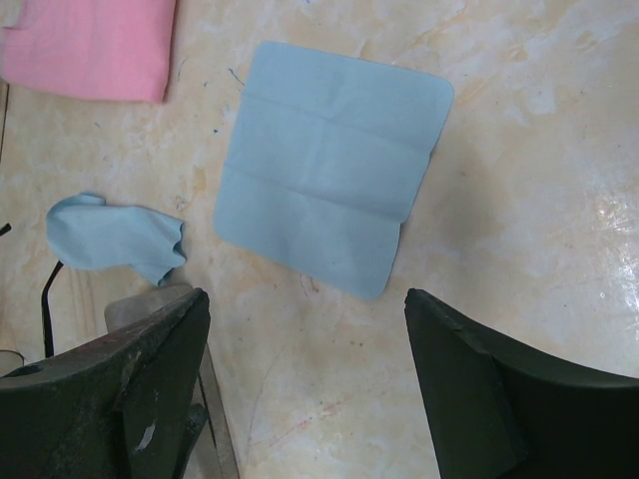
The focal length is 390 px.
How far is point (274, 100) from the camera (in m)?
0.255
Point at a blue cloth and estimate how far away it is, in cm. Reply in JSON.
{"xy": [92, 235], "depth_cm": 32.5}
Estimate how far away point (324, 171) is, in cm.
24.2
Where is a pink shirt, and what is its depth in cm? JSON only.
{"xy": [81, 49], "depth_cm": 30.9}
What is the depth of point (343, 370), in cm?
24.5
